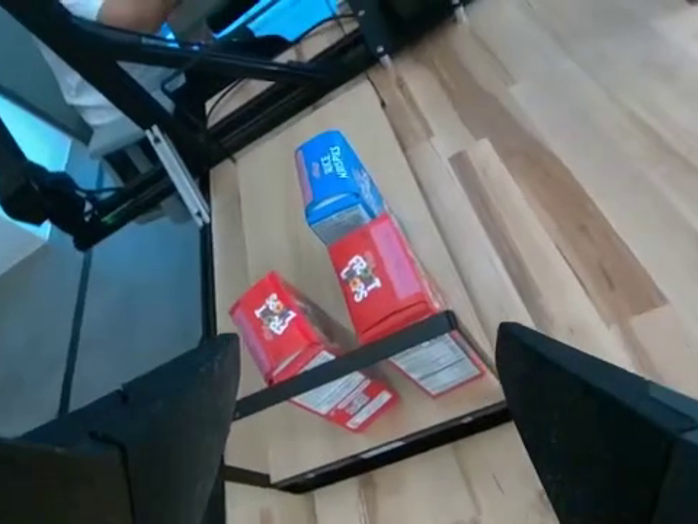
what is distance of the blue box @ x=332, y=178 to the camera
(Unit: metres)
Somewhere near 0.313 metres.
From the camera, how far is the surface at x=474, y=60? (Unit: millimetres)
Approximately 561 millimetres.
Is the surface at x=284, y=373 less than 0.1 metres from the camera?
no
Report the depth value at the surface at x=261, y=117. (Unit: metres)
0.693 metres, roughly.
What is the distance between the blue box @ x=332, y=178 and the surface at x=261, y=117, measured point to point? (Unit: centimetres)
Somewhere around 42.9 centimetres.
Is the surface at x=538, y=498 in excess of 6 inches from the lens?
yes
